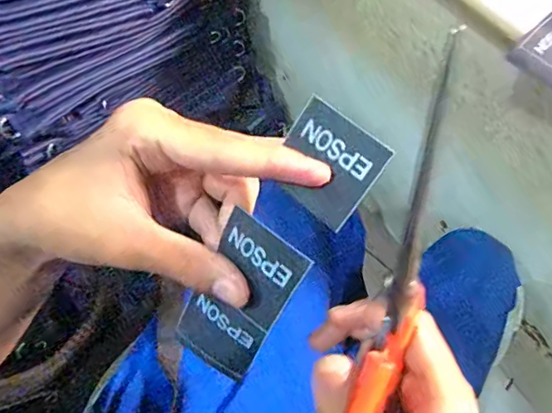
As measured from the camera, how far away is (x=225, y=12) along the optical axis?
0.682 meters

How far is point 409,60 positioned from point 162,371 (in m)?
0.569

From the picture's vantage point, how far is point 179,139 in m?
0.194

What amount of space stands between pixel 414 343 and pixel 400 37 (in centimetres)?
61.7

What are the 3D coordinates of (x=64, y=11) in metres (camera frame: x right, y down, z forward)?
(-0.238, -0.223, 0.560)

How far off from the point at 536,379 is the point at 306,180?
37.40 inches

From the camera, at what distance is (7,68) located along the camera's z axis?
0.548 meters

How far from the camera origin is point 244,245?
196 millimetres

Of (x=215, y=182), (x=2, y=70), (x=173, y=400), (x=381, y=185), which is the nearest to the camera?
(x=215, y=182)

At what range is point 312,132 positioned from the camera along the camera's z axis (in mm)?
192

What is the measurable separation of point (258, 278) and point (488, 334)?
1.396 ft

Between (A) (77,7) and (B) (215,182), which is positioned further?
(A) (77,7)

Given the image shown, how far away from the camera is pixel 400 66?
0.737 m

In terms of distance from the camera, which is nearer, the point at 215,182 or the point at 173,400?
the point at 215,182

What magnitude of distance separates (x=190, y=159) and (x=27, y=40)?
0.453 meters

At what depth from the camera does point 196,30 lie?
0.675 m

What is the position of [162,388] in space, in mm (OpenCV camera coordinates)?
(-96, 158, 422)

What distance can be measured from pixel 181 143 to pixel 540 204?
66.2 cm

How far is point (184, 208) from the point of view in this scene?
234 mm

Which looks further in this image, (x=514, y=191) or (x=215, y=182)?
(x=514, y=191)

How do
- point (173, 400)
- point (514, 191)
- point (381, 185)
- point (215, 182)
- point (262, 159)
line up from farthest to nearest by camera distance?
point (381, 185) > point (514, 191) > point (173, 400) > point (215, 182) > point (262, 159)

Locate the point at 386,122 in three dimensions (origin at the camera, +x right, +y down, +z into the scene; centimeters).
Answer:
(19.1, -14.4, 78.8)

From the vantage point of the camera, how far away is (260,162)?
0.190 metres
